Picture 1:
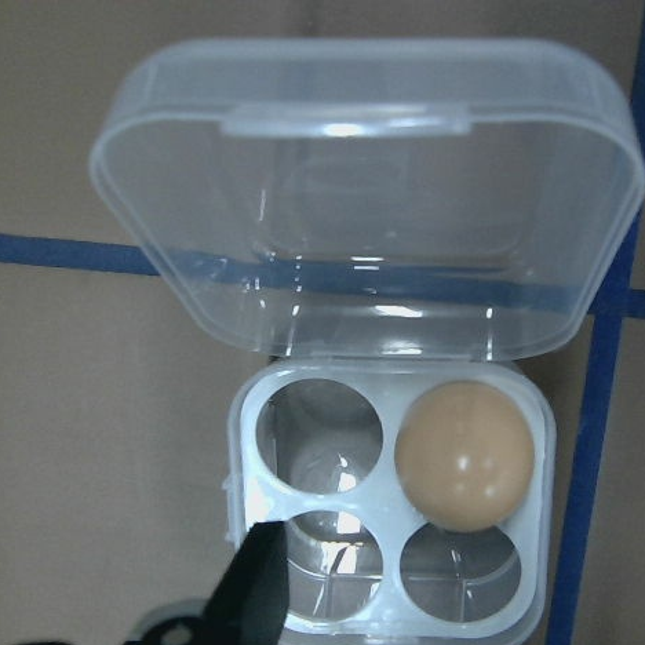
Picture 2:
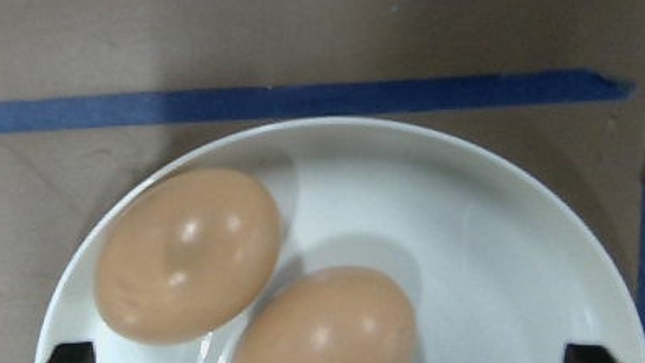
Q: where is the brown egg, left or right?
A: Left.
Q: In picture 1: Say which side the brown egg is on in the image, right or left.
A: Right.
